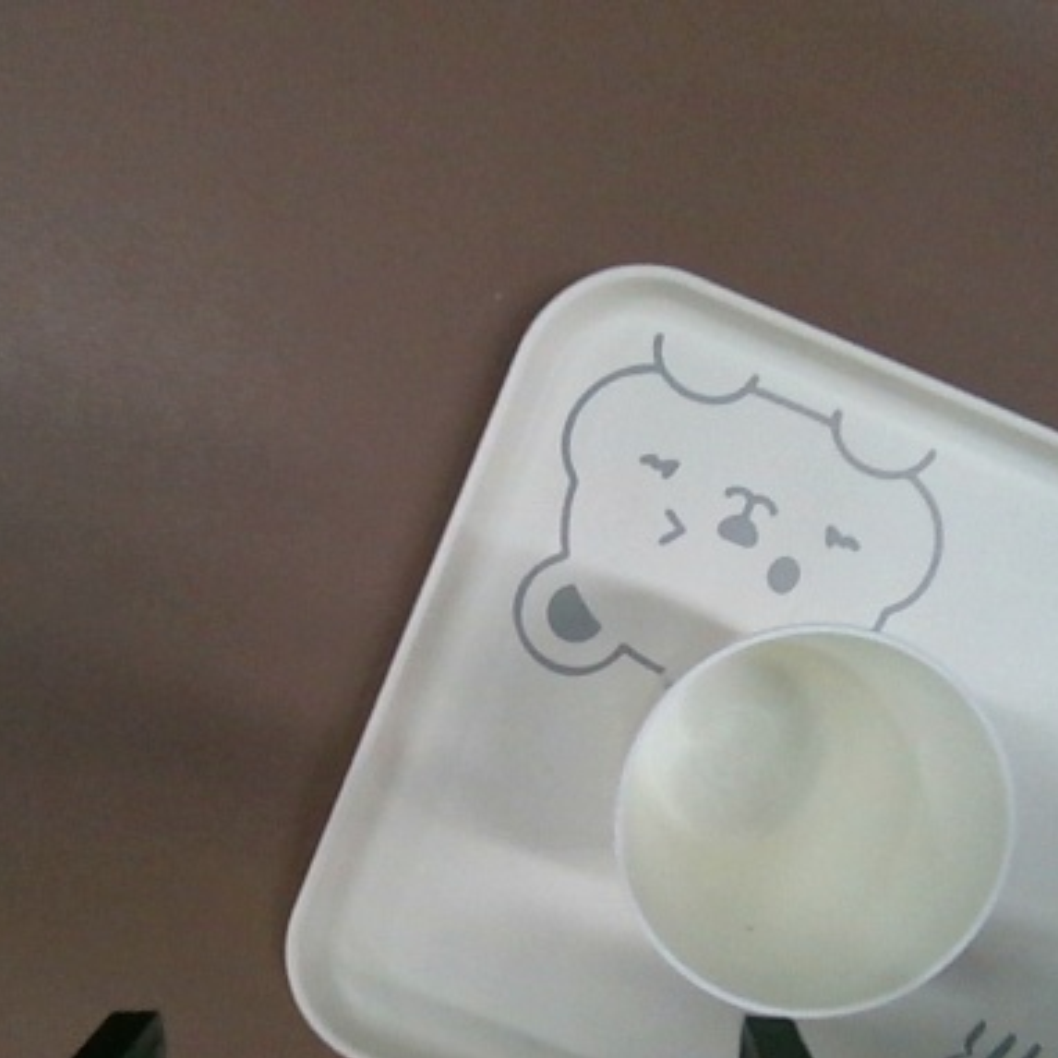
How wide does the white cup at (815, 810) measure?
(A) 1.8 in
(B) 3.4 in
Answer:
B
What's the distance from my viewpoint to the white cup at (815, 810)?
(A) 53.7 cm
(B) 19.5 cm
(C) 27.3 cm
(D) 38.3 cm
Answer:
C
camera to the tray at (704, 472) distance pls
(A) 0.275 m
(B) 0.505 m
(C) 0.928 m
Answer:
A
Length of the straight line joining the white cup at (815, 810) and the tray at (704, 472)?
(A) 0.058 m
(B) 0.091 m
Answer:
B
